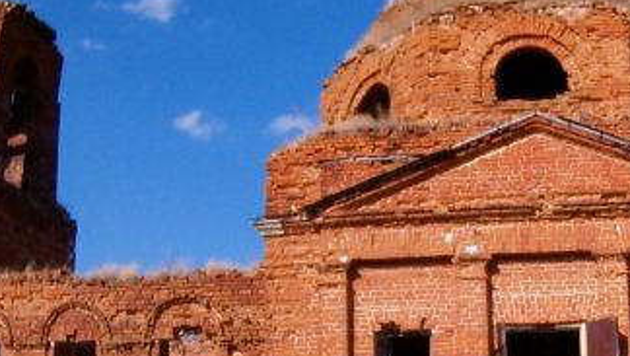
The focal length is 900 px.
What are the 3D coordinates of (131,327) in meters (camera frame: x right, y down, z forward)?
(-2.69, 2.22, 13.50)

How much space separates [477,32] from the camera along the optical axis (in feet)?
47.3

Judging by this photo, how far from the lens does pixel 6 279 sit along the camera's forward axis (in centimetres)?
1453

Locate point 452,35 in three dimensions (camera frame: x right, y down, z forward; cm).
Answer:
(219, -224, 1444)

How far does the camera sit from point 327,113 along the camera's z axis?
1633cm

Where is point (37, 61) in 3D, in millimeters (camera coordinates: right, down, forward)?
(-5841, -2434, 20271)

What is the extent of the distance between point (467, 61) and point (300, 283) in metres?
4.65

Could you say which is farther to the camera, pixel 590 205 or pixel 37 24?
pixel 37 24

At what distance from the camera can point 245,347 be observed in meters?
12.4

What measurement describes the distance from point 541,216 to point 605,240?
0.89 meters

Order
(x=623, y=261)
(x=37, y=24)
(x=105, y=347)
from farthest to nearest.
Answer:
(x=37, y=24) → (x=105, y=347) → (x=623, y=261)

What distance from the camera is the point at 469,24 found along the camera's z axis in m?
14.5

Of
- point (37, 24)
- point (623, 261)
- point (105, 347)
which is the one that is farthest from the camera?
point (37, 24)

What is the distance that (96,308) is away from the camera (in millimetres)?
13794

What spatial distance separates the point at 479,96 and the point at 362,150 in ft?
8.04

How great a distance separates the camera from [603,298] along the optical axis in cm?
1129

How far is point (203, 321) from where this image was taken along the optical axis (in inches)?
511

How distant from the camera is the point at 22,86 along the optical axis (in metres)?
20.3

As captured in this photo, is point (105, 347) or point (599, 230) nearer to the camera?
point (599, 230)

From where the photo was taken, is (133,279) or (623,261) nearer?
(623,261)

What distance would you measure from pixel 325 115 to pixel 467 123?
421cm

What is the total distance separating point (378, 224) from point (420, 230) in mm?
584

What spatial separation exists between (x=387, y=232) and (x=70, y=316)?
521 cm
